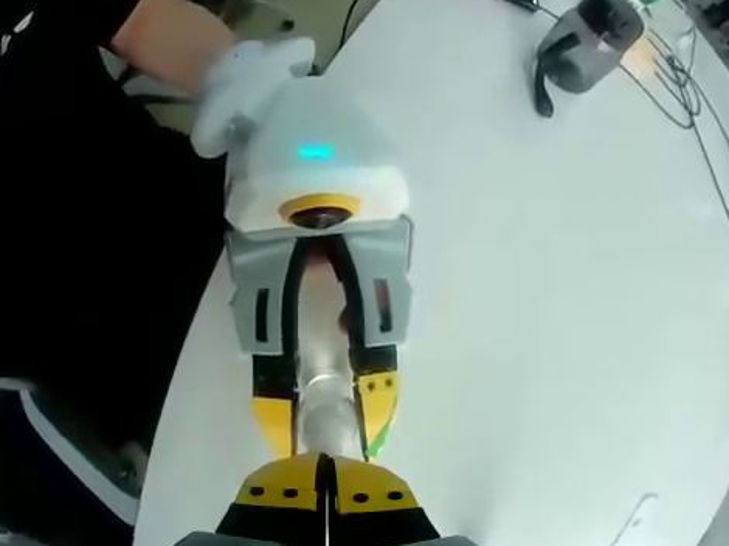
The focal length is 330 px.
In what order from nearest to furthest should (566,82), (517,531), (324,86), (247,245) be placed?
(324,86), (247,245), (517,531), (566,82)

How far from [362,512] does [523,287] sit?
221 millimetres

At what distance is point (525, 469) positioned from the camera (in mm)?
229

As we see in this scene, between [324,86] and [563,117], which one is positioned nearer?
[324,86]

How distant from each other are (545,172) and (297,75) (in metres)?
0.24

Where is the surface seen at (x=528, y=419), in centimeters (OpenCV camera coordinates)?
(14.0, 11.9, 23.3)

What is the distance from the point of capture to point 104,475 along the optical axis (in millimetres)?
239

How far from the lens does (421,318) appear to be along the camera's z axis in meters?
0.23

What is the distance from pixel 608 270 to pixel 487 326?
0.15 meters

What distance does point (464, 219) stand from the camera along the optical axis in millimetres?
243

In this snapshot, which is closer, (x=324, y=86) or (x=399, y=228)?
(x=324, y=86)

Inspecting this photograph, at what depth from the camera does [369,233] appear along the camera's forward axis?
0.16 metres

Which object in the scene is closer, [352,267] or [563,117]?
[352,267]

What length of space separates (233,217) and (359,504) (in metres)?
0.11

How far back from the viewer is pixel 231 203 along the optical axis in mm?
109

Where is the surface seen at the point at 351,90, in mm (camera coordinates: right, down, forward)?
(-8, -153, 246)

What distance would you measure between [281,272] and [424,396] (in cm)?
14.2

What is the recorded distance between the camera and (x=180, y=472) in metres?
0.20

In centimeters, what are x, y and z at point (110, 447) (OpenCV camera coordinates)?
(-26.5, 18.0, 23.3)

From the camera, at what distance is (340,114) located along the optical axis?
100mm

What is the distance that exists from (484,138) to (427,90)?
64mm

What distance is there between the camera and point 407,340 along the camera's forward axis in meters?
0.23

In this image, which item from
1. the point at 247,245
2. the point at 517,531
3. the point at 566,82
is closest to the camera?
the point at 247,245
